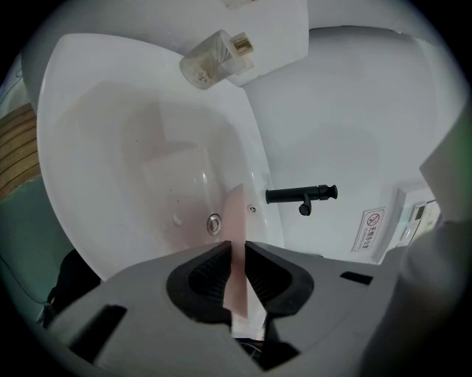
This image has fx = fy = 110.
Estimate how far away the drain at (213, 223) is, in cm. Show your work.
True size ≈ 6.2 cm
Edge pixels: (213, 213), (213, 235)
Size in the image = 235 − 213 = 22 px
Depth = focal length × true size / size in the image = 110 × 6.2 / 22 = 31.0 cm
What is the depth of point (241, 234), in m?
0.107
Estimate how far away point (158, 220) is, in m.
0.170
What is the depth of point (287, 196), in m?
0.306
